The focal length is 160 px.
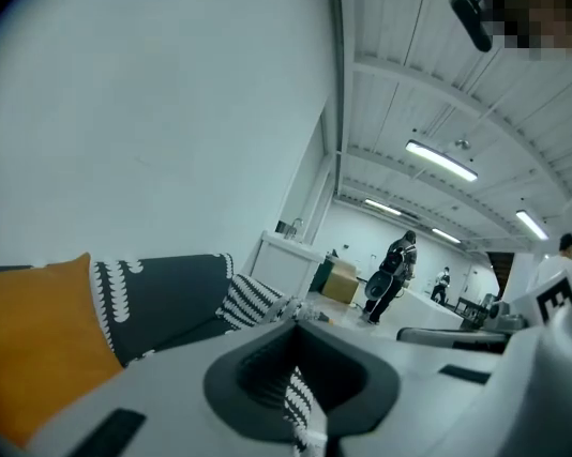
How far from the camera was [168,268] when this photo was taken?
0.478 metres

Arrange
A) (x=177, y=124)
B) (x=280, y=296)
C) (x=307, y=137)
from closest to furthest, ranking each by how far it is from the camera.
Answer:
(x=177, y=124), (x=280, y=296), (x=307, y=137)

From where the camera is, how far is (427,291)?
3.910 m

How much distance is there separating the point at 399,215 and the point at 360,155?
2595 millimetres

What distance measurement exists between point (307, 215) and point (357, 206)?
2431 millimetres

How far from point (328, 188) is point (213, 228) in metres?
3.702

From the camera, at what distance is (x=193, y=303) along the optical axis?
1.816ft

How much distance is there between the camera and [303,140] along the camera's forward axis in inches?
52.20

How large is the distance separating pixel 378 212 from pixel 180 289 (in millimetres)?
5056

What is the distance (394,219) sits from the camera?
4.257 meters

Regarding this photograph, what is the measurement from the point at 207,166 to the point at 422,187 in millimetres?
4049

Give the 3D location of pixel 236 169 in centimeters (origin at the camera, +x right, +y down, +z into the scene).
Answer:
(-23.2, -27.6, 72.8)

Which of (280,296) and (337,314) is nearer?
(280,296)

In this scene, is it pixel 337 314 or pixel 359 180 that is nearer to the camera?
pixel 337 314

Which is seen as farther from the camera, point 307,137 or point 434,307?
point 434,307

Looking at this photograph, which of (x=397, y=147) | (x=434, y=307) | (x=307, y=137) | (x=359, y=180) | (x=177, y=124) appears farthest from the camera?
(x=359, y=180)

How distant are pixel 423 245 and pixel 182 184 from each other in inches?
233.92

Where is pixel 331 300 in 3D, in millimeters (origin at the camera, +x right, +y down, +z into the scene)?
(736, 1169, 2408)

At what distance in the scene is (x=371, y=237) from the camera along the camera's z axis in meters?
4.443

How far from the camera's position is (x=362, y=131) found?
2.353 metres

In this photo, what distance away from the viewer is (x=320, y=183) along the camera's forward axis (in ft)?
9.529

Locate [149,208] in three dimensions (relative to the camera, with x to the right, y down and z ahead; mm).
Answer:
(-413, -69, 416)

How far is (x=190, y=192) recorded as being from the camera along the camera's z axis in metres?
0.542
